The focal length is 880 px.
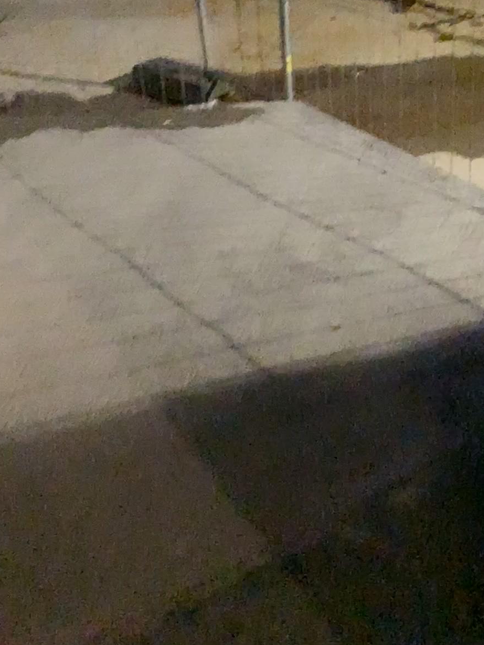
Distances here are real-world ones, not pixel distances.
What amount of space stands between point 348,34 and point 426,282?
1.59 m

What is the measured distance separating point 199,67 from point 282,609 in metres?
3.21

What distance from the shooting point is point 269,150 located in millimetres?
3729

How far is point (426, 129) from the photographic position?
11.6 feet

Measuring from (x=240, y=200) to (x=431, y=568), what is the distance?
6.18 ft

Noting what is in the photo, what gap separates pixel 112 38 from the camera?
4305 millimetres

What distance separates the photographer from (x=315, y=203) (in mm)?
3200

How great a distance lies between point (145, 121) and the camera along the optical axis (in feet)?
14.0

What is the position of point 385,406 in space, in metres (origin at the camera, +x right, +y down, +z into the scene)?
(0.35, 0.20, 2.17)

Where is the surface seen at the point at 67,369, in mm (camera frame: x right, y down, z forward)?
(-487, 128, 2493)

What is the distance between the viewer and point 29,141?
13.8ft

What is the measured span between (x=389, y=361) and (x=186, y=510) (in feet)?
2.28

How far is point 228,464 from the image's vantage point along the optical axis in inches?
81.2

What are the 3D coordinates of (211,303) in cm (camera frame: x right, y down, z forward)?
(-9, -6, 270)

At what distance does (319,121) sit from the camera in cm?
397

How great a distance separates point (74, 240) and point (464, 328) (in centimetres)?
148

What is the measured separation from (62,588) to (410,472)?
76 cm

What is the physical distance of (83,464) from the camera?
2130mm
